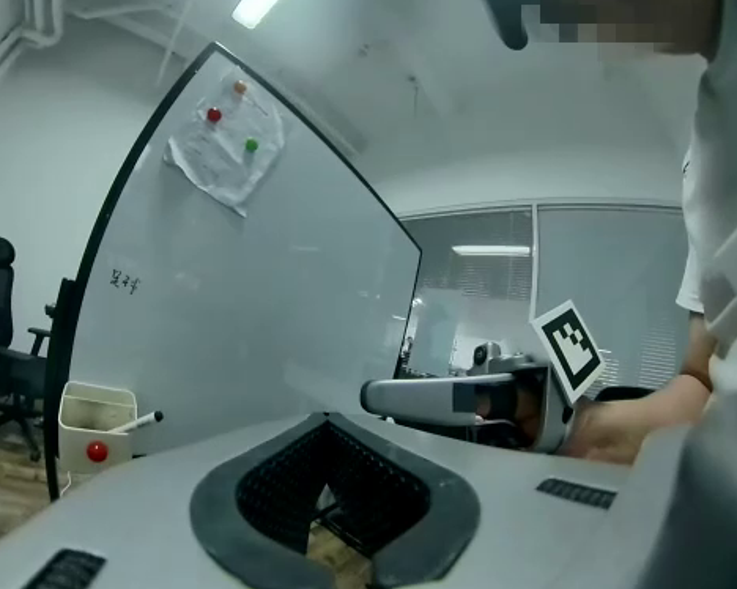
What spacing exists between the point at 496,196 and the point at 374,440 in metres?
2.185

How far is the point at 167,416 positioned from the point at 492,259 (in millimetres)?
1978

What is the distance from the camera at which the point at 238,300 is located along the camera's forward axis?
17.89 inches

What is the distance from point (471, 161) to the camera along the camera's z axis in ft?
6.530

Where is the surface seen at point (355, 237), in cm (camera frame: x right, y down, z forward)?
(-4.2, -19.1, 78.0)

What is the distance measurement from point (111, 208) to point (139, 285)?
139 millimetres

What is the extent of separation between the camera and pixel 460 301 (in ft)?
5.820

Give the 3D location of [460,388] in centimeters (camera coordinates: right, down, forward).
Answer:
(6.5, 6.4, 15.8)

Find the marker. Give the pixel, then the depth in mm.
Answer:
(139, 422), 223 mm

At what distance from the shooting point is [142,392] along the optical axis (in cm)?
28.8

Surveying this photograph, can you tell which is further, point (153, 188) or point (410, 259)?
point (410, 259)

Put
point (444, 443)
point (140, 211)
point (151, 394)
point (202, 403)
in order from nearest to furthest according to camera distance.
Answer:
point (444, 443) → point (140, 211) → point (151, 394) → point (202, 403)

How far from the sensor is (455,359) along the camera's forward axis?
66.32 inches

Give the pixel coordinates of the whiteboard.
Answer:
(266, 309)

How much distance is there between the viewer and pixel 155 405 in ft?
1.007

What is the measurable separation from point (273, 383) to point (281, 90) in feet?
9.544

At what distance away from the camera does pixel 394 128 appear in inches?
101.01

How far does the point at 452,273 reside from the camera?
6.108 feet

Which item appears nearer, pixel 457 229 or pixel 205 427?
pixel 205 427

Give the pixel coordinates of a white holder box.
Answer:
(92,408)
